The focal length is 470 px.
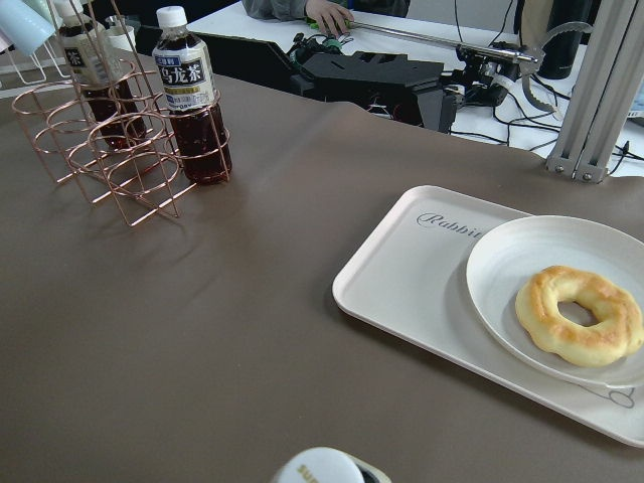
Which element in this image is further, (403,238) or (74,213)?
(74,213)

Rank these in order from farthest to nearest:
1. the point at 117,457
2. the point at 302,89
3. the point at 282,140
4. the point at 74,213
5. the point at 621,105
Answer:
the point at 302,89 > the point at 282,140 > the point at 74,213 > the point at 621,105 > the point at 117,457

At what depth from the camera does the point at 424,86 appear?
76.2cm

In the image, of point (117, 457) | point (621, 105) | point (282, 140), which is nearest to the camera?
point (117, 457)

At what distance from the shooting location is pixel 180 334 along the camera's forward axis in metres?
0.459

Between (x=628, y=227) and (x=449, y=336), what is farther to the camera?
(x=628, y=227)

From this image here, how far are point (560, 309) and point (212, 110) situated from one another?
0.445 metres

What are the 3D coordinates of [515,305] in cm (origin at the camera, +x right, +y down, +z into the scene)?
(17.8, 6.1, 43.2)

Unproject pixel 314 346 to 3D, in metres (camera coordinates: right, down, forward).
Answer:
(-0.008, 0.100, 0.437)

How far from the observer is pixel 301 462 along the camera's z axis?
0.157m

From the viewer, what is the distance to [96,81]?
62.8 cm

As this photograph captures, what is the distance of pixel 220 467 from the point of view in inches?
14.30

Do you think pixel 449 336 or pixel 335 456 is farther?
pixel 449 336

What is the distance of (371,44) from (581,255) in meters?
0.902

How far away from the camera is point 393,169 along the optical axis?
2.073 ft

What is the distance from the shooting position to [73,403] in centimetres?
41.2

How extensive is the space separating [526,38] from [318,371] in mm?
970

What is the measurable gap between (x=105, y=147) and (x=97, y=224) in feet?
0.645

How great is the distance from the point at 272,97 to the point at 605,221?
0.549m

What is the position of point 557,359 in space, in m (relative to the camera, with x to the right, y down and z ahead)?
(0.203, 0.103, 0.401)

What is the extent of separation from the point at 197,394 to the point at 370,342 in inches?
6.39

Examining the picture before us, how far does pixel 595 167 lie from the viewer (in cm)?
56.3

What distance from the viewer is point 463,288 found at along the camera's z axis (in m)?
0.473
